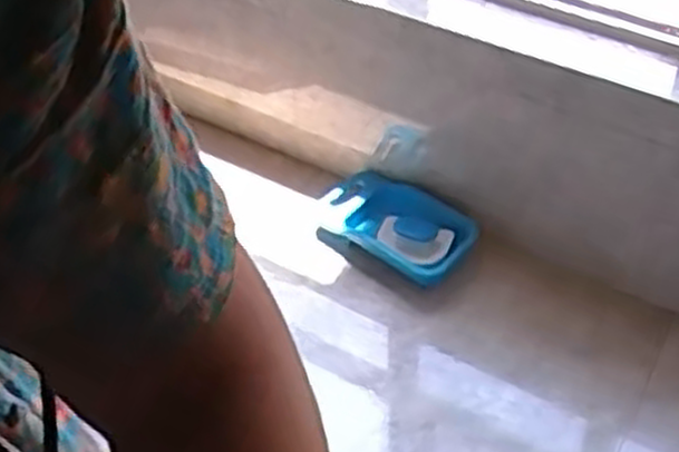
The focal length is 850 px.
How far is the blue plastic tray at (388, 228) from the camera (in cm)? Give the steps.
Opposite edges: (327, 193), (465, 258)
Physical size ~ 30.0 cm
Size in pixels = sqrt((465 - 327)**2 + (258 - 193)**2) = 153 px
Depth = focal length * physical size / size in pixels = 850 * 30.0 / 153 = 166.7 cm
